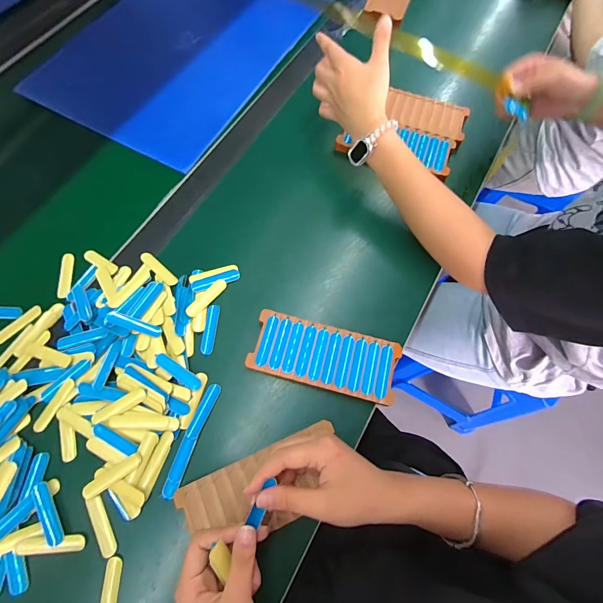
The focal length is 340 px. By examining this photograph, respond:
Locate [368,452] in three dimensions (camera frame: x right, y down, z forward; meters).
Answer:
(0.103, 0.232, 0.520)

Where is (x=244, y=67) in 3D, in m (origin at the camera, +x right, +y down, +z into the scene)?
(-0.101, -0.414, 0.597)

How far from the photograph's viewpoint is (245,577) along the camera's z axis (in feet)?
0.87

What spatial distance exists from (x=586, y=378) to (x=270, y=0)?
842mm

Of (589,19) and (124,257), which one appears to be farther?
(589,19)

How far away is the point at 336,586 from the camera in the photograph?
359 mm

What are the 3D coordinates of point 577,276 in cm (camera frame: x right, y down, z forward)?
(27.1, -2.4, 33.1)

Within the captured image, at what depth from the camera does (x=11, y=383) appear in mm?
379

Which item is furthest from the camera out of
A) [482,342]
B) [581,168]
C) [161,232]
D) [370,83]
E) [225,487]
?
[581,168]

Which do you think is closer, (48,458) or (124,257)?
(48,458)

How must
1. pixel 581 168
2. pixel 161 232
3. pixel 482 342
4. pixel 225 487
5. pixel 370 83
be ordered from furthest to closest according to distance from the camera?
pixel 581 168
pixel 482 342
pixel 161 232
pixel 370 83
pixel 225 487

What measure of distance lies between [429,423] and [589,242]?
2.688 ft

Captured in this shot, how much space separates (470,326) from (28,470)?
66.2cm

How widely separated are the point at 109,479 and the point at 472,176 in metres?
0.62

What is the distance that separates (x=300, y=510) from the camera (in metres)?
0.28

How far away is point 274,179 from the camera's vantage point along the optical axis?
0.52 meters

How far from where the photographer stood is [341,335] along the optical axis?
16.19 inches

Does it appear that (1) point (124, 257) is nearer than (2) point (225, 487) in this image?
No

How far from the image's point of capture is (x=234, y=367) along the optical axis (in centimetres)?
40.8

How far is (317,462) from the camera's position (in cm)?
28.1

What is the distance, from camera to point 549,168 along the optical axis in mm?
789

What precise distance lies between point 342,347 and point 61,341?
1.103 ft

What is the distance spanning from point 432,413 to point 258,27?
1045mm
